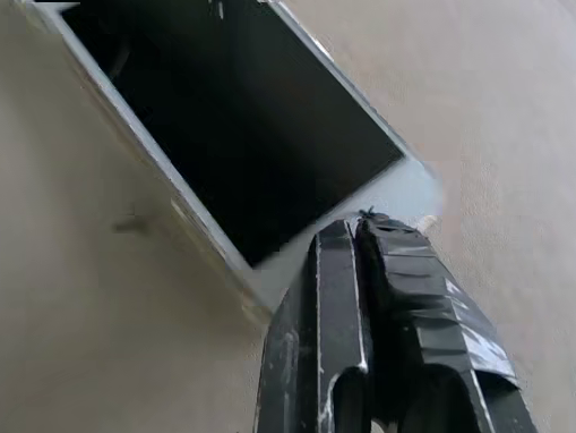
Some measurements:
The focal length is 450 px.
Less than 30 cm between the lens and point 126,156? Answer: yes
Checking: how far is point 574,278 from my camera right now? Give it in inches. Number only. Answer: 4.9
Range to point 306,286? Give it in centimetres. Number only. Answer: 6.9
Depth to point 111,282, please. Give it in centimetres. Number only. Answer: 10.5
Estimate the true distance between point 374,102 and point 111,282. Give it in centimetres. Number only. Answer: 8.7
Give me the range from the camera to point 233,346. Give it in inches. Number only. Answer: 4.1
